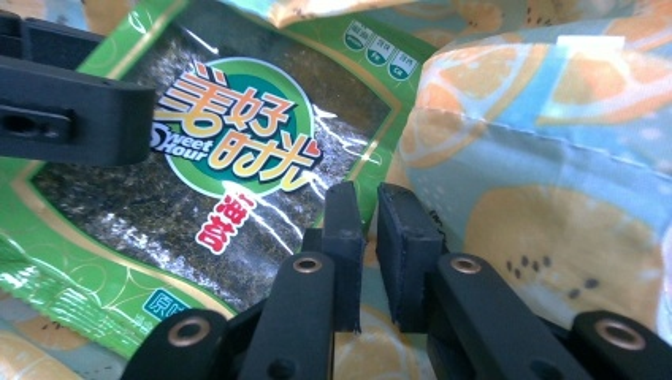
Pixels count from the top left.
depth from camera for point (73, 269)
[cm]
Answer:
11.1
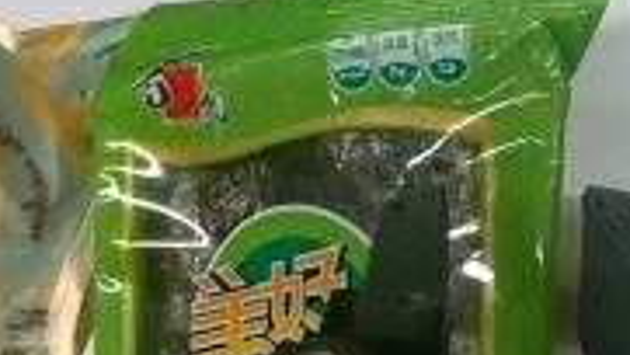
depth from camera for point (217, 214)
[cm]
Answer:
15.5
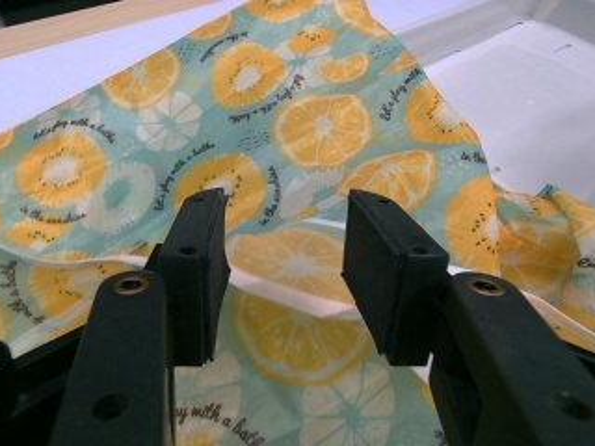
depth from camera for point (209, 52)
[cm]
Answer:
25.3
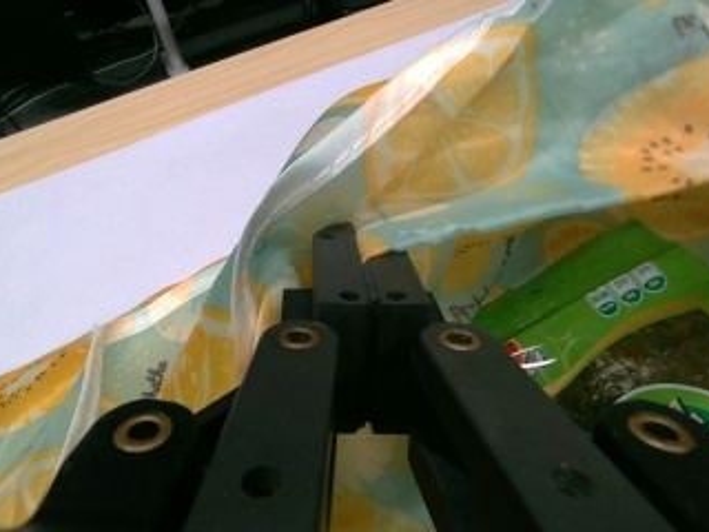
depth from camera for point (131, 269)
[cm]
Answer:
20.5
